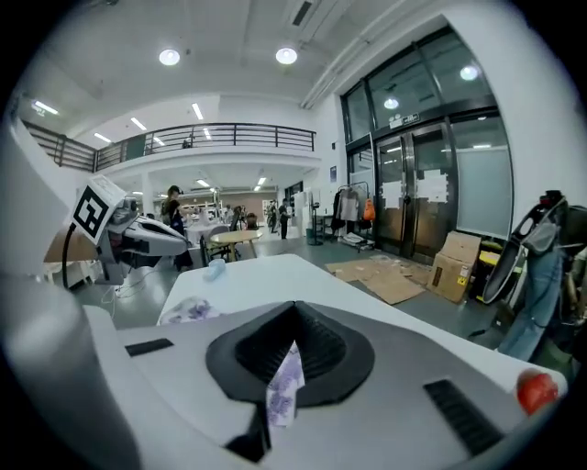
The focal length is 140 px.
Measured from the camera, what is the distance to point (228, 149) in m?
3.31

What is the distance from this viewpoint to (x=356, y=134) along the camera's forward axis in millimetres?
3297

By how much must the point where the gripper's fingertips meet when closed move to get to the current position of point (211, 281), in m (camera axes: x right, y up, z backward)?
(-0.321, -0.133, -0.372)

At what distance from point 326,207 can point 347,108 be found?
128.99 inches

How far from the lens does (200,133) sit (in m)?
3.13

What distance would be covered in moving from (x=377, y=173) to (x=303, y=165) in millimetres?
2376

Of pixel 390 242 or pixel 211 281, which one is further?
pixel 390 242

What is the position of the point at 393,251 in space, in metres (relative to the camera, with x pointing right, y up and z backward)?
(2.217, -0.394, -2.757)

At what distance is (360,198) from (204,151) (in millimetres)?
4427

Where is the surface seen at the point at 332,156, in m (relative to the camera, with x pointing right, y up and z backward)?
(1.134, 2.356, -3.838)

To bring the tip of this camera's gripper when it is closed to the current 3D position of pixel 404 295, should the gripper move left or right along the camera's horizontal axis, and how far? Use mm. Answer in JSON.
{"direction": "right", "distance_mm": 1335}

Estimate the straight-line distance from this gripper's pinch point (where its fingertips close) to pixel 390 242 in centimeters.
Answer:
347.6

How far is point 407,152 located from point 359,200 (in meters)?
1.61

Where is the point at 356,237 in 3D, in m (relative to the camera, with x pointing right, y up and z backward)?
(1.595, -0.094, -3.449)

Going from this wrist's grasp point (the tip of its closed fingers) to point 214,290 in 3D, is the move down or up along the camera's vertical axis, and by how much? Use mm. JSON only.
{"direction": "down", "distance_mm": 146}

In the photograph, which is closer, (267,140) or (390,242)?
(390,242)

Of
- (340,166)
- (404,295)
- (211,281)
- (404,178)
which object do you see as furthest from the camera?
(340,166)

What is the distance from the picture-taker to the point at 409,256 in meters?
2.36

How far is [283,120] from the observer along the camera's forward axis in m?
3.96

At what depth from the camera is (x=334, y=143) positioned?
3.63 meters

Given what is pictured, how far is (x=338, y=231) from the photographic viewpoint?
406.8 centimetres

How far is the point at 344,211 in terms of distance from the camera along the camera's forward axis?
3417mm

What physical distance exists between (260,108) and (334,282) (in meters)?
5.51

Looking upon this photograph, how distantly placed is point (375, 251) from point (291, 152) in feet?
12.13

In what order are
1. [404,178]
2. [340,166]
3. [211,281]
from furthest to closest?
1. [340,166]
2. [404,178]
3. [211,281]

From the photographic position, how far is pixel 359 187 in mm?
3238
